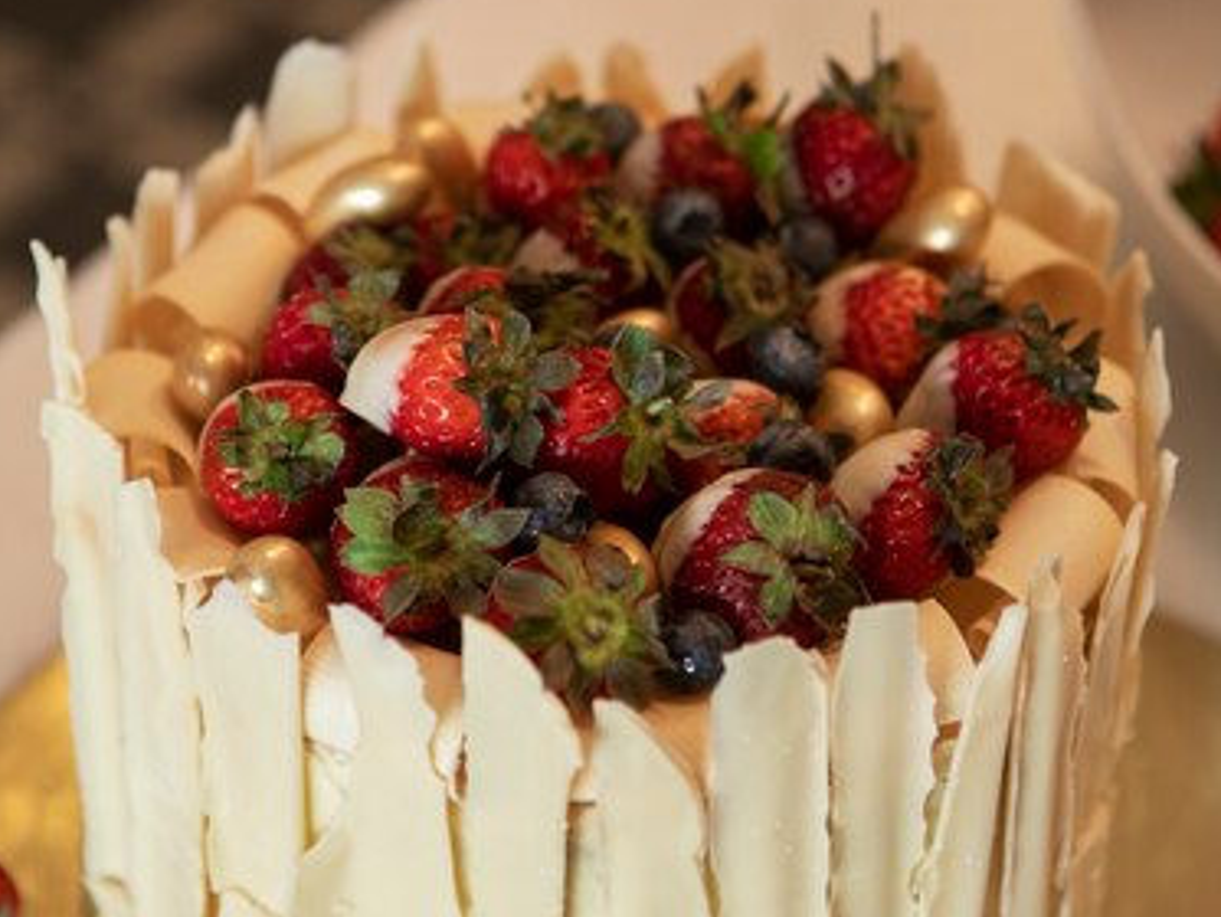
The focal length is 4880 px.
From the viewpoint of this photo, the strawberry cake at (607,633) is 798 mm away.
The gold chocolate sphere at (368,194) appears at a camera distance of 900 mm.
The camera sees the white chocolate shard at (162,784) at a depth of 859 mm.
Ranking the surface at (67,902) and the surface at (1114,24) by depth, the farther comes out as the surface at (1114,24).
